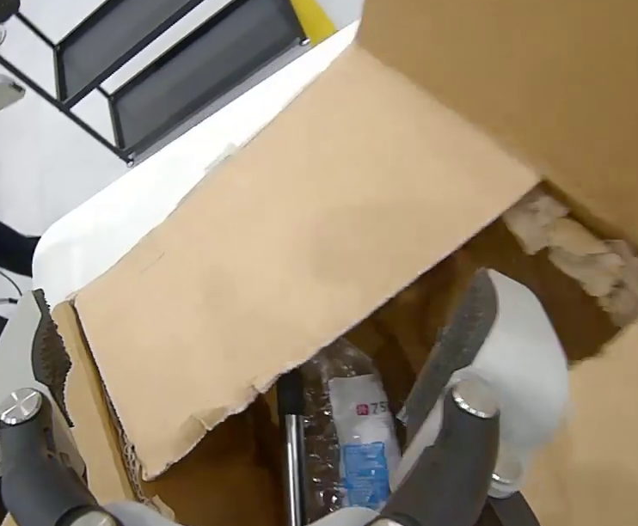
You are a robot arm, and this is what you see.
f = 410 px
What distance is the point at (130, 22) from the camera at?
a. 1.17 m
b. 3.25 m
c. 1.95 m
a. 1.17 m
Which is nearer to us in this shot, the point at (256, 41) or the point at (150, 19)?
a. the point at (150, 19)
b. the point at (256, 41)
a. the point at (150, 19)
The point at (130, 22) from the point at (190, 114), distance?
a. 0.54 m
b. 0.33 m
b. 0.33 m
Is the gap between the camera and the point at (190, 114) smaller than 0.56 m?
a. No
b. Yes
a. No
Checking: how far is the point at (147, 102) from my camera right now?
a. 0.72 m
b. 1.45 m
b. 1.45 m
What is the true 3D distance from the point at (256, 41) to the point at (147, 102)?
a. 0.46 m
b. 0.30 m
a. 0.46 m
